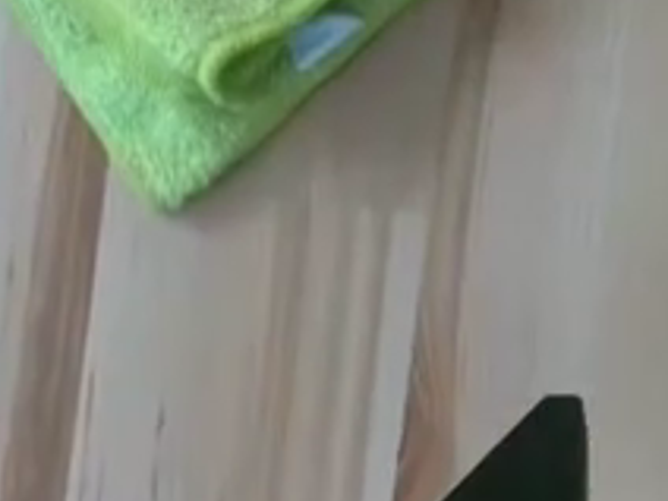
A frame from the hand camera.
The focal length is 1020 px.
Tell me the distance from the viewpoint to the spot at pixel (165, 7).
Roughly 10.4 in.
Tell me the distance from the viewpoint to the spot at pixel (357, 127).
Roughly 10.5 in.
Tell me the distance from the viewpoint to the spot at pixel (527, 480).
Roughly 3.2 in.
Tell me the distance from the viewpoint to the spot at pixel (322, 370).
Roughly 10.6 in.
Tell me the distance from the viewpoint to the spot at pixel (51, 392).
Roughly 11.4 in.
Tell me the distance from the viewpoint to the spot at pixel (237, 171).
Roughly 10.9 in.
